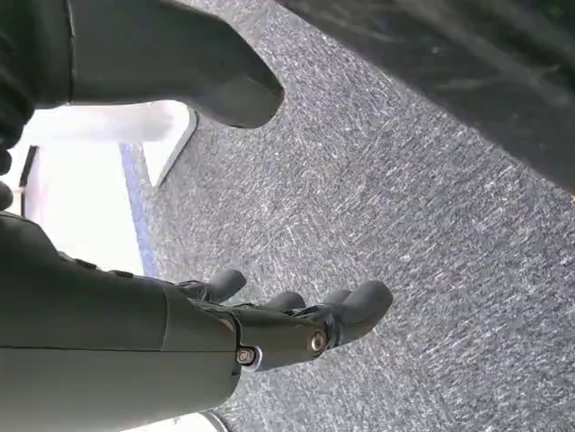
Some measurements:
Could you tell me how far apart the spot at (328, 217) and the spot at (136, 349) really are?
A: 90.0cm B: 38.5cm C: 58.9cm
C

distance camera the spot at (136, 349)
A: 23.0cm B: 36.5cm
A

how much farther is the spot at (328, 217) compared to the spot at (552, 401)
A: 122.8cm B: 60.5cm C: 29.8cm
C

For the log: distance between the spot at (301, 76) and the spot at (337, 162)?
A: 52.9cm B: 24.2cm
B

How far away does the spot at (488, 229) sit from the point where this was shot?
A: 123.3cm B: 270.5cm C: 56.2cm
C

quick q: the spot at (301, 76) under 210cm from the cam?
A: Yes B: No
A

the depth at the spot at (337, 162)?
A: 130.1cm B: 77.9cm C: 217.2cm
B

